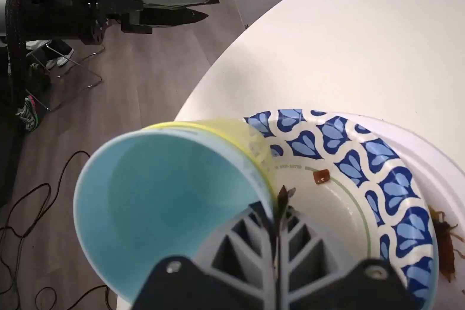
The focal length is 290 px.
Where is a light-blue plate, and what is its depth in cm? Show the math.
Location: (370, 201)
Opposite edges: (264, 111), (437, 256)
Size in the image = sqrt((437 - 264)^2 + (256 - 111)^2) = 226 px
Real size ≈ 14.8 cm
Distance = focal length * real size / size in the image = 290 * 14.8 / 226 = 19.0 cm
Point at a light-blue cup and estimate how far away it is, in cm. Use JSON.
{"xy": [154, 189], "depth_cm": 15.4}
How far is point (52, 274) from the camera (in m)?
1.222
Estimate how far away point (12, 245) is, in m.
1.420
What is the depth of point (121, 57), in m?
2.252
